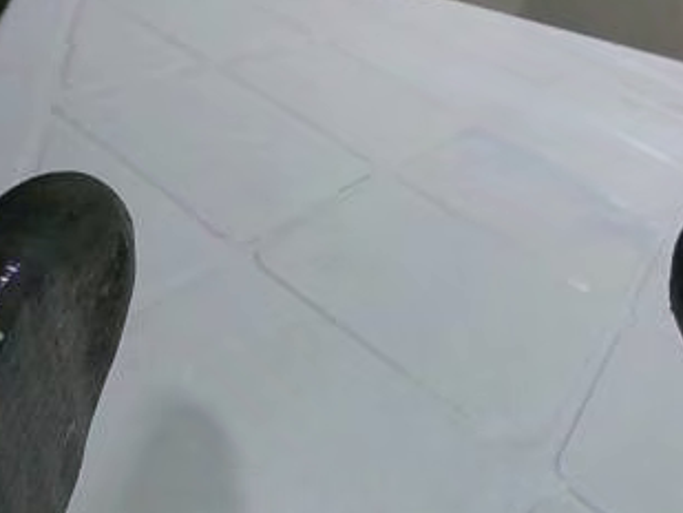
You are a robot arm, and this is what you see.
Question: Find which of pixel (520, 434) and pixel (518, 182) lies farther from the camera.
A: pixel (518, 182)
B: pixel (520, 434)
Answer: A

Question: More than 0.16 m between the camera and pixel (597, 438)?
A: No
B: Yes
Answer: B

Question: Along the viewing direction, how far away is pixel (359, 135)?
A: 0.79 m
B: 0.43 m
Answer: B

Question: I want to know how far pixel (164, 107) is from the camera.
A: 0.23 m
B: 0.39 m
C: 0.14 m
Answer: B

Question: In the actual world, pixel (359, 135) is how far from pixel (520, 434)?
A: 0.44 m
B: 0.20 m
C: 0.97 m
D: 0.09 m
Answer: B

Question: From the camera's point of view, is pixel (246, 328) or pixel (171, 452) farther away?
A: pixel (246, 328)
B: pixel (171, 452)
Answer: A

